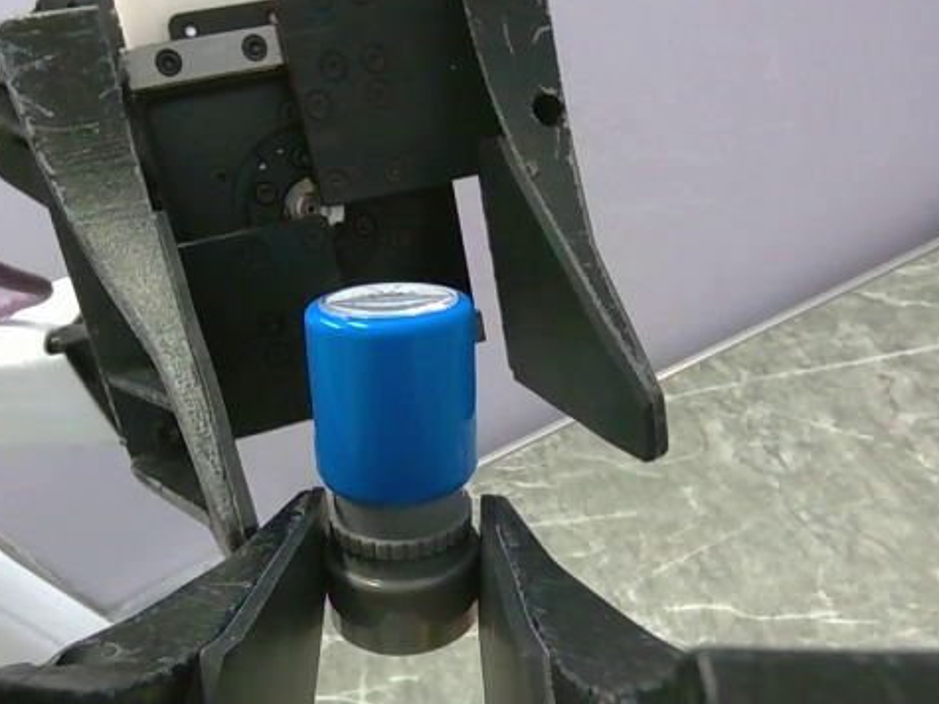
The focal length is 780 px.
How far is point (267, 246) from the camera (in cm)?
18.3
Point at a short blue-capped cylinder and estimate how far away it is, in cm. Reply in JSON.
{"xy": [390, 349], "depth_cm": 11.6}
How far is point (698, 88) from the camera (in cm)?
61.7
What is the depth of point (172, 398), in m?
0.137
